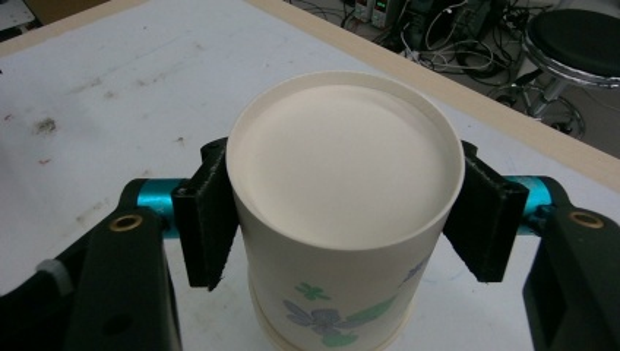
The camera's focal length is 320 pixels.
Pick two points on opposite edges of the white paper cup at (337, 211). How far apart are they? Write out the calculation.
Real size ≈ 5.1 cm
Edges: (239, 211), (448, 211)
Size in pixels = 448 - 239 = 209 px
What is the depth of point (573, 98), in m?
1.346
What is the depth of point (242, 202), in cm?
7.7
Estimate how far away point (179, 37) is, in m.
0.458
